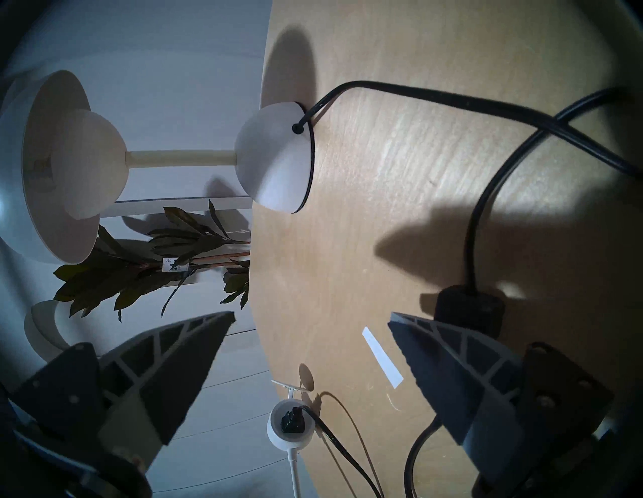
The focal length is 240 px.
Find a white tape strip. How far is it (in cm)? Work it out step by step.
Pixel: (383, 358)
Edge pixels: (362, 330), (399, 384)
Span in pixels = √((399 − 362)² + (384 − 330)²) = 65 px
True span ≈ 4.4 cm
Distance = focal length × true span ÷ span in pixels = 240 × 4.4 ÷ 65 = 16.2 cm
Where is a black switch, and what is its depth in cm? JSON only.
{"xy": [468, 305], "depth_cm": 9.0}
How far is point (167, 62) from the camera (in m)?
1.009
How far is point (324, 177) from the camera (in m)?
0.208
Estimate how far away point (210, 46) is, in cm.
99.8
